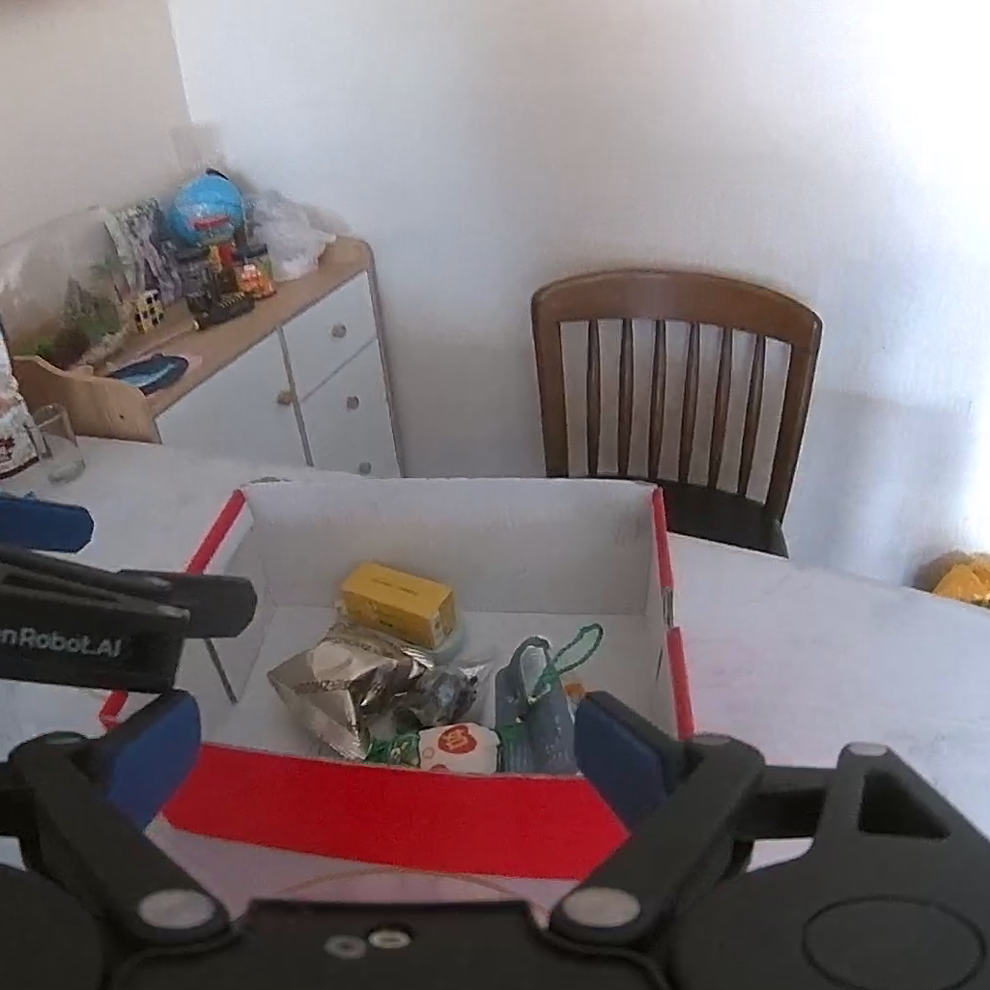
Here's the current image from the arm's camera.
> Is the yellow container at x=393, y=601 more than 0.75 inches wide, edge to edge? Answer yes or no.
Yes.
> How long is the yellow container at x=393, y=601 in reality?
3.1 inches.
